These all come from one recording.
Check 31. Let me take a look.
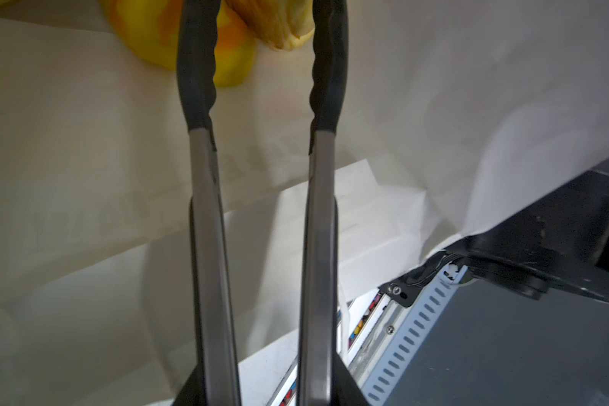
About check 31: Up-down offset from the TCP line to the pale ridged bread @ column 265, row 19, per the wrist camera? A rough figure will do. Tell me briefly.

It's 11 cm up.

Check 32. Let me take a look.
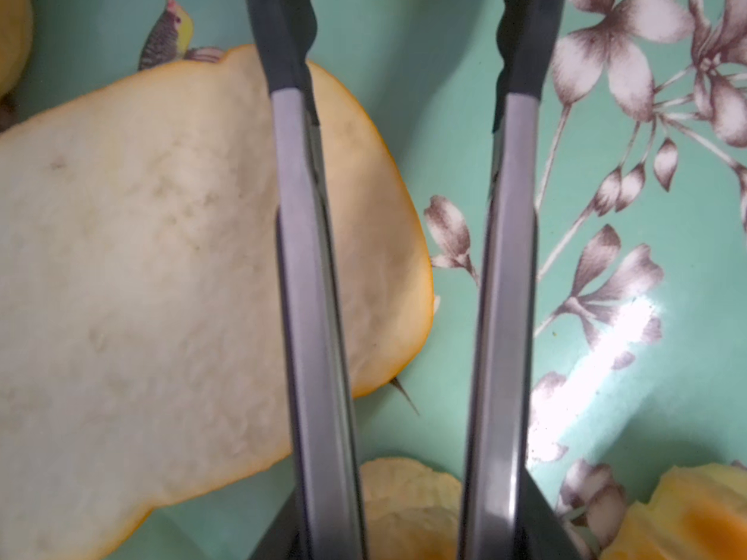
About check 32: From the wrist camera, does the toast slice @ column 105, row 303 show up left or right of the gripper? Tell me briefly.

The answer is left.

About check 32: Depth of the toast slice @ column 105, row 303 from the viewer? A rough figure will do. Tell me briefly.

Close to 11 cm.

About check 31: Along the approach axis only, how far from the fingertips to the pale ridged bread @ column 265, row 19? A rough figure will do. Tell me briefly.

Close to 11 cm.

